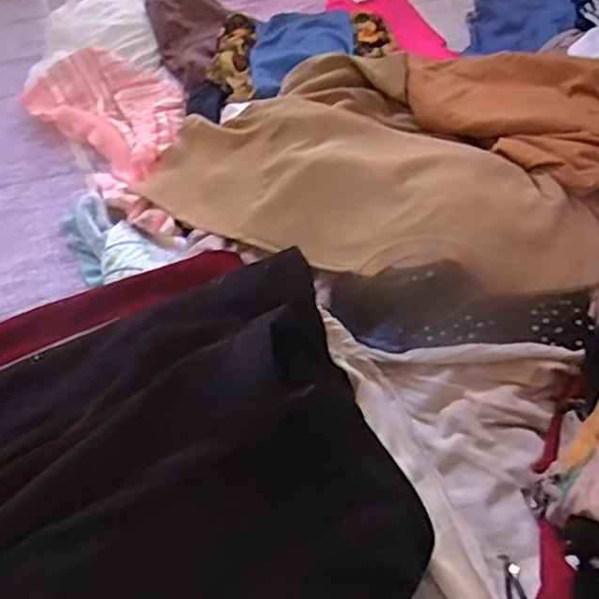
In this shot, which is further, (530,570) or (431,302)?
(431,302)

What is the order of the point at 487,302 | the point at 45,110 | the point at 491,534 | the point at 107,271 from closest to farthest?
the point at 491,534 < the point at 487,302 < the point at 107,271 < the point at 45,110

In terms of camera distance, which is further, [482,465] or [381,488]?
[482,465]

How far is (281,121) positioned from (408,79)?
264 millimetres

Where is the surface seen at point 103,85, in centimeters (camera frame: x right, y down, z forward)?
(-36.2, -39.7, 120.9)

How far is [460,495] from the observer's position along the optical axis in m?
0.750

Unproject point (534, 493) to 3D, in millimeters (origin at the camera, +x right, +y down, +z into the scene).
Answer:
(271, 224, 739)

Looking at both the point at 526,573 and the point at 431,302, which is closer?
the point at 526,573

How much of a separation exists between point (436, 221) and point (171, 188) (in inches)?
17.89

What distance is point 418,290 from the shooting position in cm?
82.7

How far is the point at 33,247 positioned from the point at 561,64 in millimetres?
926

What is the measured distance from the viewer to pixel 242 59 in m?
1.203

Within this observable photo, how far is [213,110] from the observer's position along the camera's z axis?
1108 mm

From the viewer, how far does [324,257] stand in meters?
0.842

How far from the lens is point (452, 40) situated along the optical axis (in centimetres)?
138.0

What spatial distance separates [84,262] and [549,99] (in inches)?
30.46

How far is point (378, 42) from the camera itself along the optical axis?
47.85 inches

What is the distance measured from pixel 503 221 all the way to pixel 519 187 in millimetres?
75

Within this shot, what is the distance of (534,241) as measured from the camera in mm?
863

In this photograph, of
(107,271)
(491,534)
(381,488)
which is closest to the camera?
(381,488)

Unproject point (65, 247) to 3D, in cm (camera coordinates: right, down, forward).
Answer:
(-36.8, -8.2, 103.6)

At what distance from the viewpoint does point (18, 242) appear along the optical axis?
3.445 ft

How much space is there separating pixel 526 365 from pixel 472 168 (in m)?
0.289
